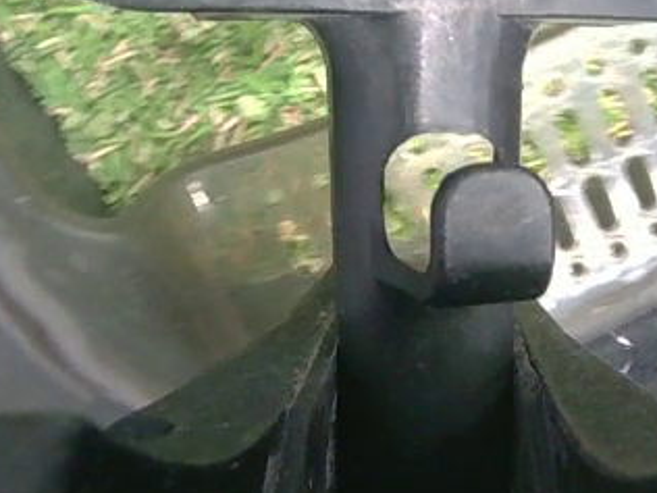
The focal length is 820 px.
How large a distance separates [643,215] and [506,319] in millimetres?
81

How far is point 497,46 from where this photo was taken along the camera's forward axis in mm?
87

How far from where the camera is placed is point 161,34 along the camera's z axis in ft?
0.672

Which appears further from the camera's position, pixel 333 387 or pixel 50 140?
pixel 50 140

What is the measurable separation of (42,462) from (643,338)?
26.3 cm

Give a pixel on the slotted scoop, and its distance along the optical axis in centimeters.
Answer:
(416, 80), 8.8 centimeters

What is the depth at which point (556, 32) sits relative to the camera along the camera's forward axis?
158 millimetres

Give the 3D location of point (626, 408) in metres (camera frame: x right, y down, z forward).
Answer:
(0.031, 0.017, 0.082)

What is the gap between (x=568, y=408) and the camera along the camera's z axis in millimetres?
82

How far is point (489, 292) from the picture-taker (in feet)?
0.294

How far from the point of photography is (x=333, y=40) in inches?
3.61

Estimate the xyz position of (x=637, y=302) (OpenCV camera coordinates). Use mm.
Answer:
(71, 13, 181)

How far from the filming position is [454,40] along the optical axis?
0.087 metres

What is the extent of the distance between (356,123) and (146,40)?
126 millimetres

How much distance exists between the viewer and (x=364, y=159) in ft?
0.307

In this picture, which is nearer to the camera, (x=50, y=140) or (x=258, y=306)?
(x=258, y=306)

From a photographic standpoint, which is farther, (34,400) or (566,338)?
(34,400)
